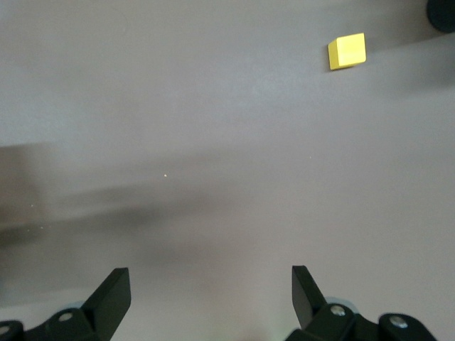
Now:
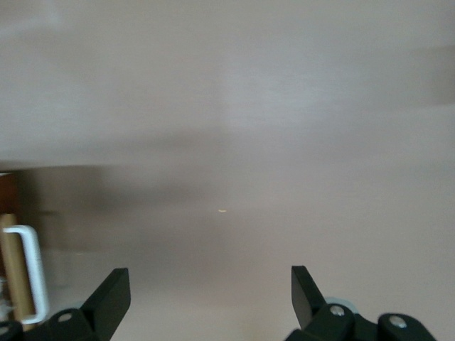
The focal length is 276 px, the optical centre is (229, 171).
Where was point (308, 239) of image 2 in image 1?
[250, 195]
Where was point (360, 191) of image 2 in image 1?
[294, 144]
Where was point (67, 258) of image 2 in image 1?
[32, 230]
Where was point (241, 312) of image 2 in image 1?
[196, 269]
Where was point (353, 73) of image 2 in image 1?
[273, 32]
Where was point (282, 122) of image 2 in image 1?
[212, 85]
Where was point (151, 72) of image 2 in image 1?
[86, 49]
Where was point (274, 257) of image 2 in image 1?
[221, 214]
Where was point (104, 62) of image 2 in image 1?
[43, 44]
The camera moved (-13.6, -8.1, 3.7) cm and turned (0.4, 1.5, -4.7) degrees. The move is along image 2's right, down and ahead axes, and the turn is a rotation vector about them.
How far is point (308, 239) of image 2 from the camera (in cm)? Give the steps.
In image 1: (250, 195)
Lens distortion: small
Without the rotation = (250, 195) rotated by (-0.4, -1.5, 4.7) degrees = (241, 198)
Shift in x = 241 - 308 = -67 px
Pixels from centre = 241 - 229 = 12 px
Depth = (focal length * move right - pixels from centre * move ahead) / shift = (276 * (-13.6) - 12 * 3.7) / (-67) = (-3753.6 - 44.4) / (-67) = -3798 / (-67) = 56.7 cm
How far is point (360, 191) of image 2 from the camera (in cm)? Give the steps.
In image 1: (294, 144)
Lens distortion: small
Without the rotation = (294, 144) rotated by (-0.4, -1.5, 4.7) degrees = (288, 151)
Shift in x = 288 - 360 = -72 px
Pixels from centre = 288 - 229 = 59 px
Depth = (focal length * move right - pixels from centre * move ahead) / shift = (276 * (-13.6) - 59 * 3.7) / (-72) = (-3753.6 - 218.3) / (-72) = -3971.9 / (-72) = 55.2 cm
